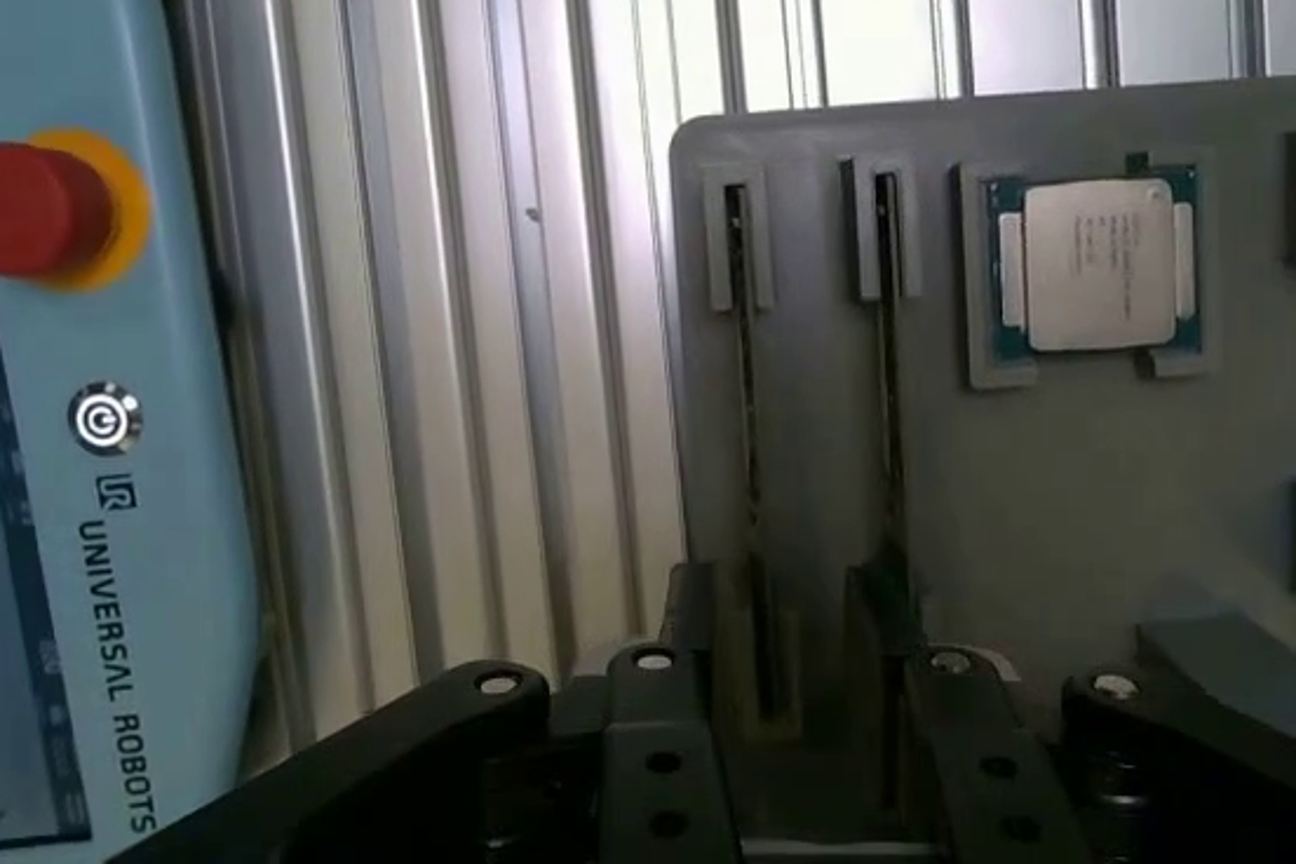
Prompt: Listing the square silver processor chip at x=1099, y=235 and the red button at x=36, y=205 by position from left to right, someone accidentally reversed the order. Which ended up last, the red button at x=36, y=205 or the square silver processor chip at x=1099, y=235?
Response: the red button

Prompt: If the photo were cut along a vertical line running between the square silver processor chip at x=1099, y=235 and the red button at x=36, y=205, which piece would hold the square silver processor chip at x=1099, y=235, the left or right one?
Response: right

